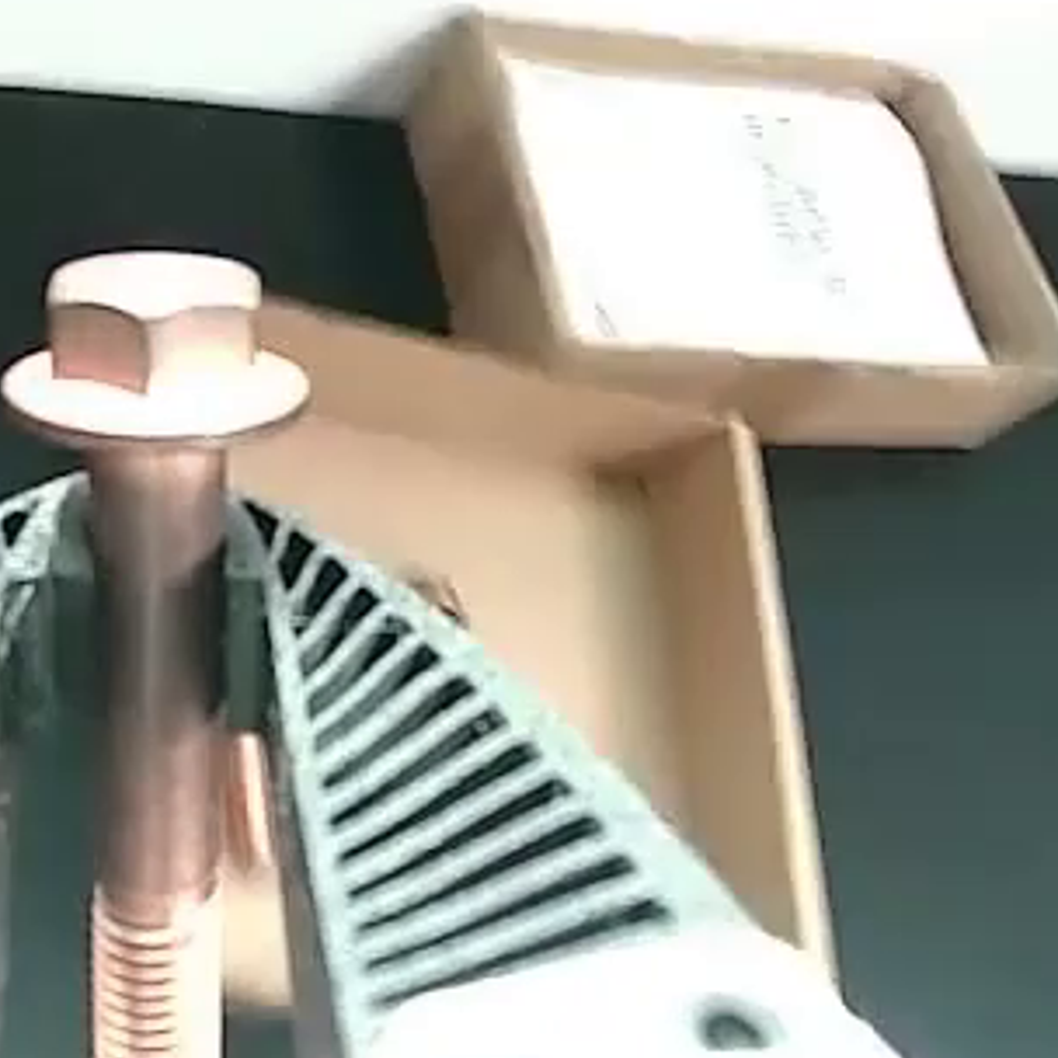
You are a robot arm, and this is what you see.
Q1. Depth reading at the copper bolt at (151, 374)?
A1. 12.4 centimeters.

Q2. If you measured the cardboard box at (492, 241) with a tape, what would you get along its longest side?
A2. 18.9 centimeters.

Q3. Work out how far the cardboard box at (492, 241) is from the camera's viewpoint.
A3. 43.3 centimeters.

